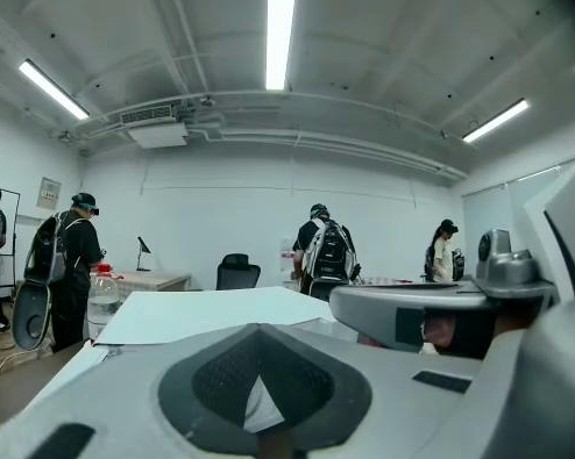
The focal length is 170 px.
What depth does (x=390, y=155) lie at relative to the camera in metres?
2.57

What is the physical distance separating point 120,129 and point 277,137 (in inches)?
100.10

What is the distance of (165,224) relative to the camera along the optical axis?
7.579ft

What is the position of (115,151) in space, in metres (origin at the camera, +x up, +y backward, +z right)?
(1.580, -2.259, -3.188)

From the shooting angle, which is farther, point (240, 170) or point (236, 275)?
point (240, 170)

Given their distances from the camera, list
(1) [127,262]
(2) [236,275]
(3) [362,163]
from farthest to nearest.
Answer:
1. (3) [362,163]
2. (1) [127,262]
3. (2) [236,275]

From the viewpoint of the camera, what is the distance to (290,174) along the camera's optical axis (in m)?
2.73

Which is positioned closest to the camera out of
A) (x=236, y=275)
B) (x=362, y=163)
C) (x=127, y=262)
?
(x=236, y=275)

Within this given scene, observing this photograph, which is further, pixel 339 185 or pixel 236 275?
pixel 339 185

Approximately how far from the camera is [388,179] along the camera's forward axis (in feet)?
9.89

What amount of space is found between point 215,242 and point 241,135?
1585mm

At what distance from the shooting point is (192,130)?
2.06 meters

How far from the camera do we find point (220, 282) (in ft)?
5.66

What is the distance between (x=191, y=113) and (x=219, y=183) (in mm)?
1129

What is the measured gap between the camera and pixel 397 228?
291.4 centimetres

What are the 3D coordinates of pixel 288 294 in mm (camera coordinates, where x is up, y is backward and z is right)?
(-179, -467, 5)

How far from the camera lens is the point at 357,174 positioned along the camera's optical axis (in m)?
2.92

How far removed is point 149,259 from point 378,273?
3689 millimetres

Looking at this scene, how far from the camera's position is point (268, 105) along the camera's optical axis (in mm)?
2232

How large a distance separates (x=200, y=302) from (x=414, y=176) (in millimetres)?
4120

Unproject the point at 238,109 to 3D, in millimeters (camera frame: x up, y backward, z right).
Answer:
(1687, -2133, -631)

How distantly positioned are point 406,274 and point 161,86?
4.90m
